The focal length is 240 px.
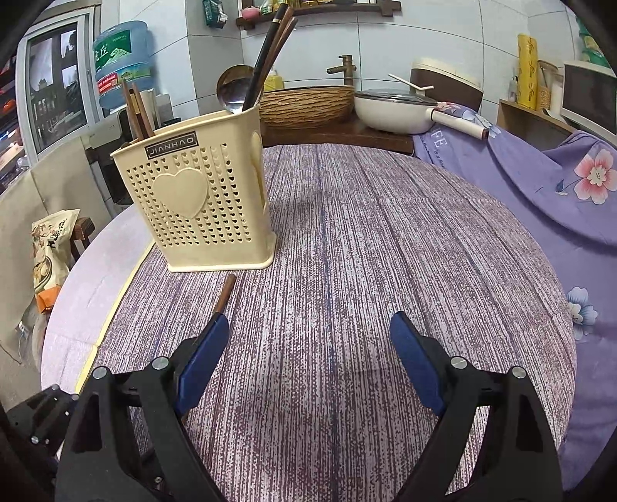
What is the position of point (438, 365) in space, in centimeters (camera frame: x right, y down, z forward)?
(4.7, 4.2, 6.9)

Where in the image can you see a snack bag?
(50,247)

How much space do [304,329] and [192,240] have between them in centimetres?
14.2

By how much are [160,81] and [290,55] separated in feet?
2.027

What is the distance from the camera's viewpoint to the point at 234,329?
7.50 inches

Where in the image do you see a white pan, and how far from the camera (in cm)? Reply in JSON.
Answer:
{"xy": [393, 112], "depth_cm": 57.0}

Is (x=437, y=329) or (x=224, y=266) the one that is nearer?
(x=437, y=329)

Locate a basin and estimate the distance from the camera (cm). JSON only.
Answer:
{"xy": [309, 104], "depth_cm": 65.8}

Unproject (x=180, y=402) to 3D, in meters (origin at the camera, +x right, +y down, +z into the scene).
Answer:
(-0.041, 0.050, 0.057)

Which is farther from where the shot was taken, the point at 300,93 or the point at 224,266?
the point at 300,93

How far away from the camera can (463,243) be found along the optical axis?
0.247 m

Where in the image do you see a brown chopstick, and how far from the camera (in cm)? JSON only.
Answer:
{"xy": [224, 294], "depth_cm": 21.6}

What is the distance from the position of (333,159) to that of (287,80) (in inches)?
31.99

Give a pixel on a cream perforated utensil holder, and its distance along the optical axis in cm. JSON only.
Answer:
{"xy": [201, 201], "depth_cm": 19.1}

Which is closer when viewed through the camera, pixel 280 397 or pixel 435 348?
pixel 435 348

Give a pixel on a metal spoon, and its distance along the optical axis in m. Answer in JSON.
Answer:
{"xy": [233, 91], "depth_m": 0.174}

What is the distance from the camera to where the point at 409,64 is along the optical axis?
74.7 cm

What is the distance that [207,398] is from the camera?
0.464 ft

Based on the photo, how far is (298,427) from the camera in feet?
0.412

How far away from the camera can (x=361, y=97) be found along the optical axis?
0.611 meters

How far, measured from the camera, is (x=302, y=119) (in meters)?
0.701

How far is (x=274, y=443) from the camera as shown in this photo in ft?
0.382

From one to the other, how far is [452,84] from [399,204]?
697 mm
